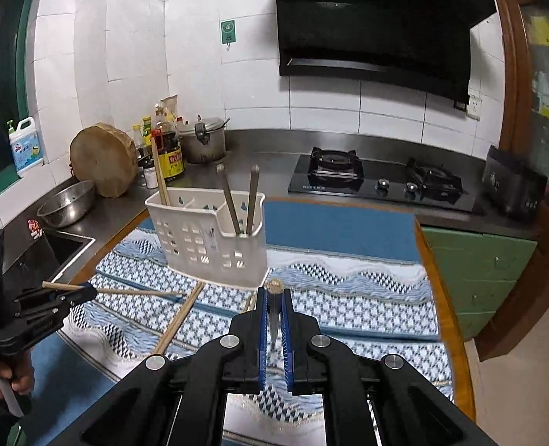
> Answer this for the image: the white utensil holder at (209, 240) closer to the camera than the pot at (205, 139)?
yes
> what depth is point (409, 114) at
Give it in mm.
about 914 mm
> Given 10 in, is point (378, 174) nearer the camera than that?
no
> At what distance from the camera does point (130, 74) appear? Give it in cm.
about 77.3 cm
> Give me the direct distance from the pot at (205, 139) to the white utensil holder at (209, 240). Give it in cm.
about 70.5 cm
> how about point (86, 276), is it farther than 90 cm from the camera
no
